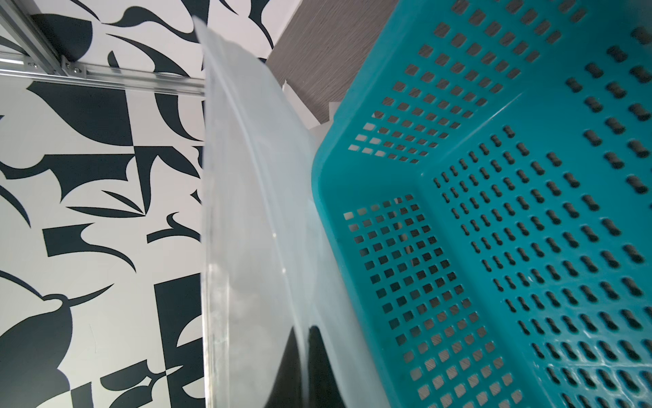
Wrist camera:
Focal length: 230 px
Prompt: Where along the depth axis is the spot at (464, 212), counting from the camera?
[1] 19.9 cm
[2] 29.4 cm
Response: [1]

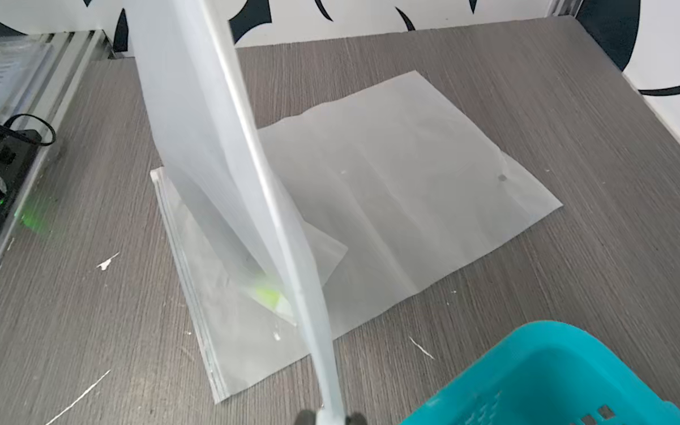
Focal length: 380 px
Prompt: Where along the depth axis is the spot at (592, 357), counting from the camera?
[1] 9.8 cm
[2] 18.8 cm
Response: [2]

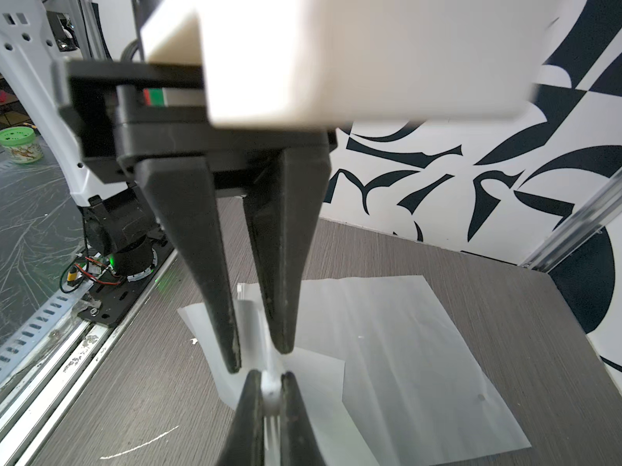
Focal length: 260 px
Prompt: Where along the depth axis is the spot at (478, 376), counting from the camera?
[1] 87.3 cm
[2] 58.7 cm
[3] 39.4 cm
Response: [3]

